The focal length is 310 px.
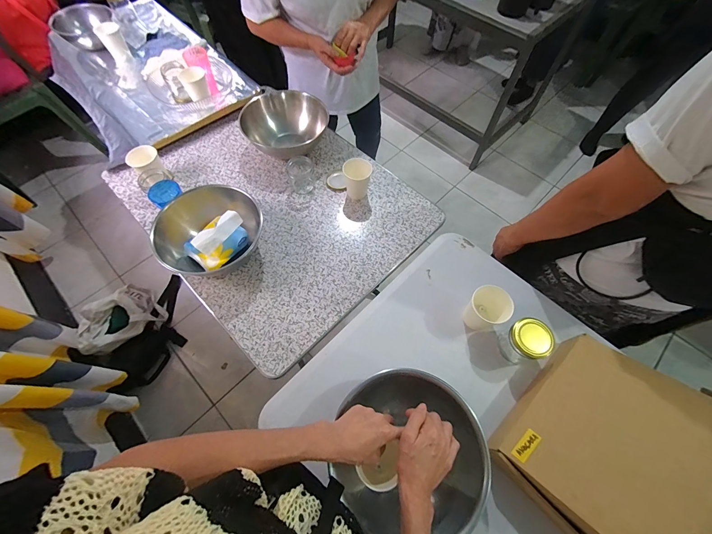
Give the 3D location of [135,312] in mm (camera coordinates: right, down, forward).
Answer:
(-859, 178, 1198)

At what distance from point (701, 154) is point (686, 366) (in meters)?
1.367

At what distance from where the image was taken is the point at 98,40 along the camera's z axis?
3.295 ft

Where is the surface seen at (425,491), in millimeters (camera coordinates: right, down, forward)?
(90, 292, 400)

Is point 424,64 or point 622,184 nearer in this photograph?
point 622,184

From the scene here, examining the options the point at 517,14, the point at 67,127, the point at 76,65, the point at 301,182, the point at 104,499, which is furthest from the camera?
the point at 67,127

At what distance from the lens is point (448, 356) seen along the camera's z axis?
608 mm

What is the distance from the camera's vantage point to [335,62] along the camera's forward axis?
883mm

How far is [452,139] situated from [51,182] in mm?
2169

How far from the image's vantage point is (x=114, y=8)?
1084mm

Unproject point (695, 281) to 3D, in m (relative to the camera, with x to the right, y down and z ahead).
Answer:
(0.579, 0.024, 0.526)

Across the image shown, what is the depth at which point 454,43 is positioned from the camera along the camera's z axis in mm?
2001

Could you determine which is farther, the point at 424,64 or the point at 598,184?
the point at 424,64

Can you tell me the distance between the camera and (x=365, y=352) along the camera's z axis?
62.0cm

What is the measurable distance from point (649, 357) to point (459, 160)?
1253mm

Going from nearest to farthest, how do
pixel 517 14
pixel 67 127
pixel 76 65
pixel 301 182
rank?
pixel 301 182 < pixel 76 65 < pixel 517 14 < pixel 67 127

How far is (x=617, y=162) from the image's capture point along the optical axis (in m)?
0.442

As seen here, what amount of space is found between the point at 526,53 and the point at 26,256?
218.5cm

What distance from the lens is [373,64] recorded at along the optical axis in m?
1.104

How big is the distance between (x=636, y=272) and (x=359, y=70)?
98.4 centimetres

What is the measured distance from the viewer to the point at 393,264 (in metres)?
0.748

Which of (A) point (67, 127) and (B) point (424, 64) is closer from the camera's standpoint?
(A) point (67, 127)

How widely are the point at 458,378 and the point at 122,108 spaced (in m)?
1.194
